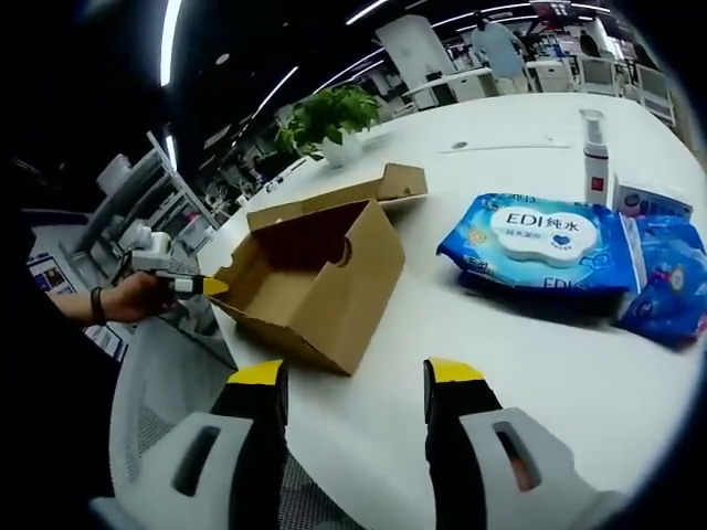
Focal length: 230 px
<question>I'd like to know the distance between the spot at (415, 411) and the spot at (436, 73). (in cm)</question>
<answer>557.6cm</answer>
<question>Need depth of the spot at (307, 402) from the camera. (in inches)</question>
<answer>7.9in</answer>
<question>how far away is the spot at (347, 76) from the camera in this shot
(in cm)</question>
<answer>448.1cm</answer>
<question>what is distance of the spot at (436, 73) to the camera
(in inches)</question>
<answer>138.5in</answer>
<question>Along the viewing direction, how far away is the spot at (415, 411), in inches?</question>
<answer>5.9in</answer>
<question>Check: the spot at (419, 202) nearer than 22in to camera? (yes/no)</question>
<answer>yes</answer>
